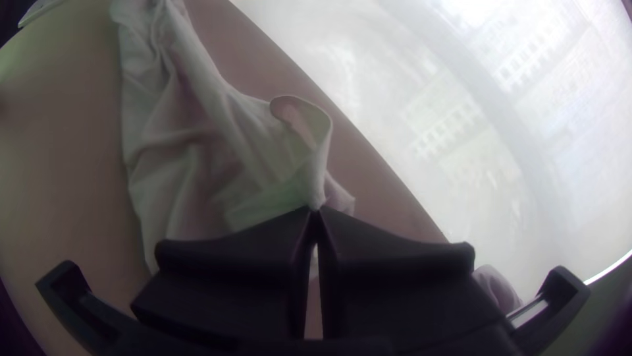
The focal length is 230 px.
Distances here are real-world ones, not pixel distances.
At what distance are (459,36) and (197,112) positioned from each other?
0.488m

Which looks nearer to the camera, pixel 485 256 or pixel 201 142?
pixel 201 142

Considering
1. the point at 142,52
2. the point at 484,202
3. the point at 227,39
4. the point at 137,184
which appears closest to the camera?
the point at 137,184

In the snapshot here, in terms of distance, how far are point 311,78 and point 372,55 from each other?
0.721 feet

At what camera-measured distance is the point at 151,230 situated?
14.4cm

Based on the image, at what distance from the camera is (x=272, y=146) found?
0.164 meters

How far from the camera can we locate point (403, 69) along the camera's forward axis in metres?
0.461

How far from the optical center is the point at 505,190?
38.2 cm

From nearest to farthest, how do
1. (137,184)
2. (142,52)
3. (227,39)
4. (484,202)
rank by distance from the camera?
(137,184), (142,52), (227,39), (484,202)

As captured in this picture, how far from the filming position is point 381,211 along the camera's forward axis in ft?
0.928

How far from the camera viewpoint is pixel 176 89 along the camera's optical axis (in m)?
0.203

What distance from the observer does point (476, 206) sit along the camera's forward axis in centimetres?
43.6

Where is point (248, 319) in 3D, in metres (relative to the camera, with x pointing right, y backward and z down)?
(-0.012, -0.030, 0.029)

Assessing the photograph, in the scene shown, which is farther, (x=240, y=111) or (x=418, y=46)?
(x=418, y=46)

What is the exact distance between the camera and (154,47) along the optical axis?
21.4 cm

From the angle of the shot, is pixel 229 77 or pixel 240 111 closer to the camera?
pixel 240 111

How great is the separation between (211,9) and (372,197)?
457 mm

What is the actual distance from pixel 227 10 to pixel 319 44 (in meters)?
0.261

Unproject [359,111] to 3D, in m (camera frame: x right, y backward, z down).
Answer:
(0.079, -0.405, -0.072)

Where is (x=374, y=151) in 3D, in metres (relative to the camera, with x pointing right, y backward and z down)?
(0.087, -0.336, 0.000)

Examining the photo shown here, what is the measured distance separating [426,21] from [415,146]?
0.283 m

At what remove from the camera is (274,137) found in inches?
6.50
